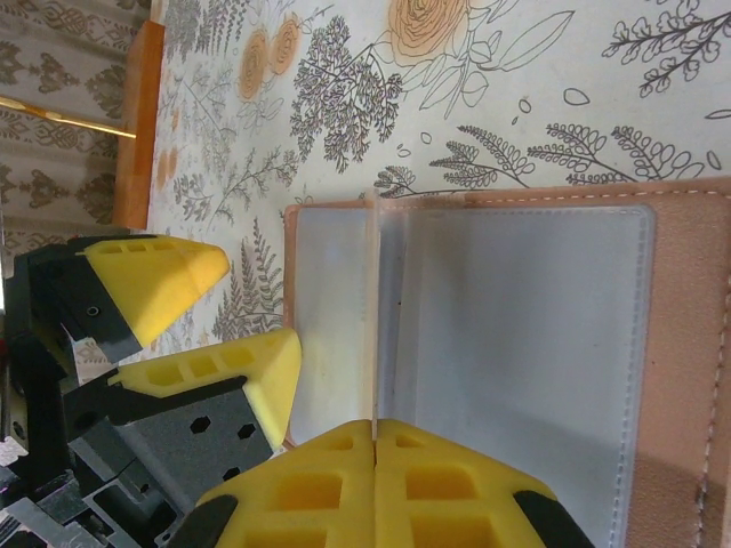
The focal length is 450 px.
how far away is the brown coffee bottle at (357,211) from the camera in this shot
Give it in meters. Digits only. not in view
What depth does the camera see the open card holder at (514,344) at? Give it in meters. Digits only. 0.103
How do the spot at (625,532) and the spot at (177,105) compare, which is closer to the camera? spot at (625,532)
